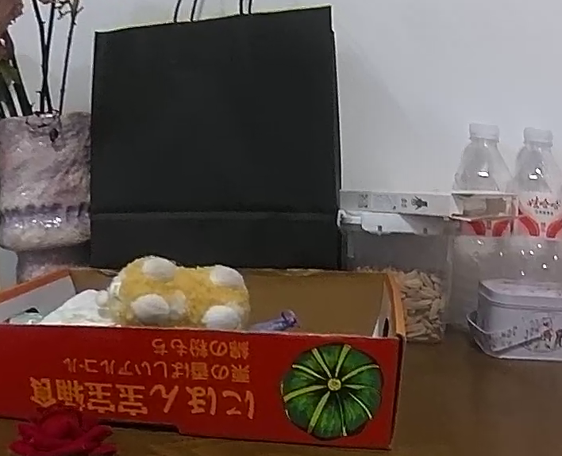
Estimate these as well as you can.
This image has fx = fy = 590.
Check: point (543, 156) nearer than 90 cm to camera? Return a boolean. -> true
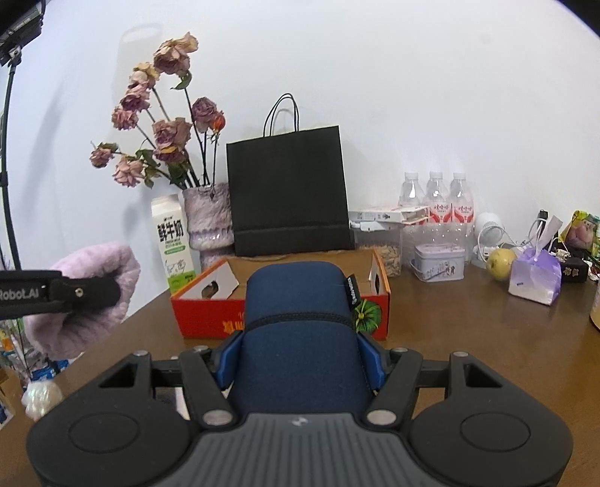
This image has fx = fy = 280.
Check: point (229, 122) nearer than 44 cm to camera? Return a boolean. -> false
